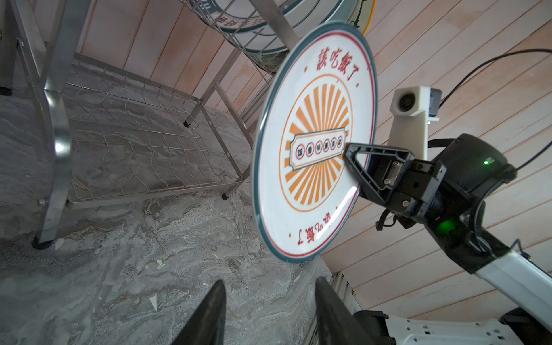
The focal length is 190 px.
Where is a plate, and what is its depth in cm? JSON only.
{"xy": [320, 105], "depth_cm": 15.4}
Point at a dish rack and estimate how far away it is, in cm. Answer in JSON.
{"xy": [113, 122], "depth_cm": 37.1}
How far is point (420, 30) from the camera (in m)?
0.60
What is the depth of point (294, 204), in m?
0.15
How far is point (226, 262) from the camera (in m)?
0.38
